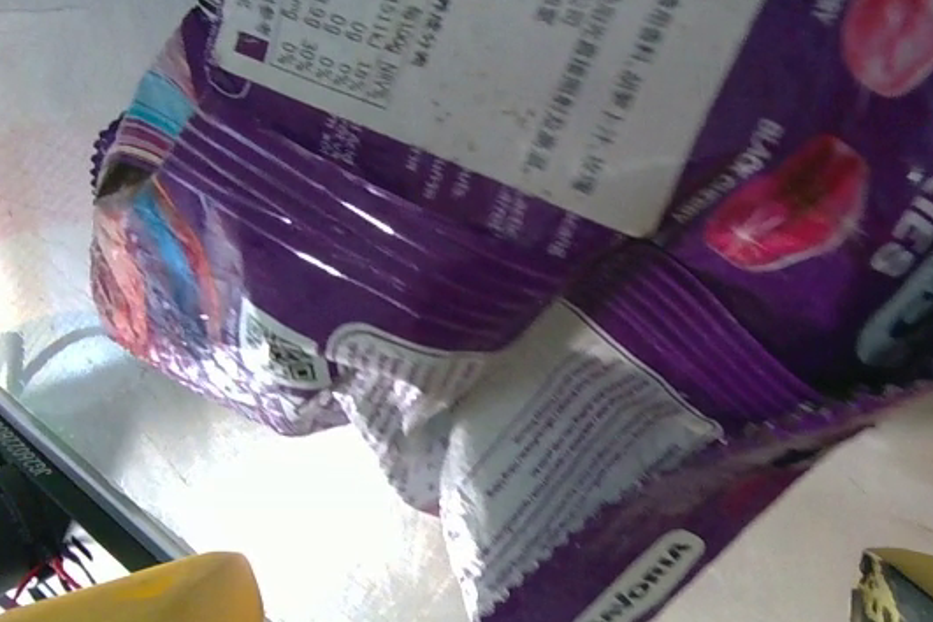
Say how the jaws should travel, in their own frame, to arrive at the purple packet near (x=570, y=166). (in cm) Answer in JSON. Count right and down and forward as positive.

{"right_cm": 0.1, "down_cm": -5.7, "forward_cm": 0.0}

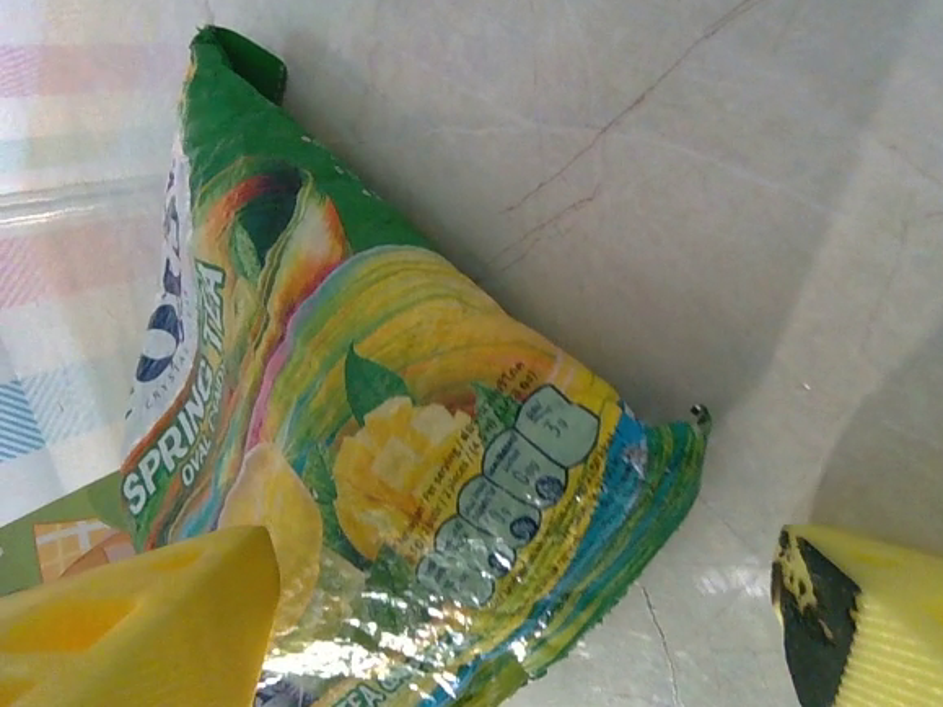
Say how the jaws should travel, in their own frame, to arrive at the crinkly green-yellow foil packet near (x=424, y=414). (in cm) Answer in JSON. Use signs: + is right and down and forward.

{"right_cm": -1.5, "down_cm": -1.7, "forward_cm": 1.2}

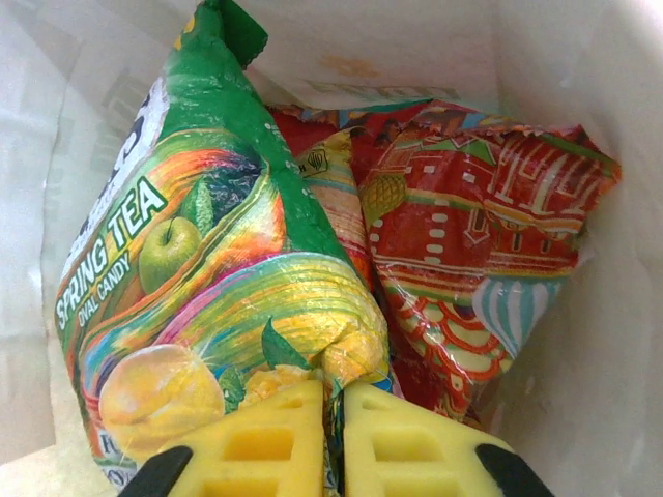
Say how the jaws should travel, in their own frame, to arrive at the green-yellow packet near (x=208, y=281). (in cm) Answer in JSON. Use signs: + is right and down and forward.

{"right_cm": -2.8, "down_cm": -2.6, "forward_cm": 1.1}

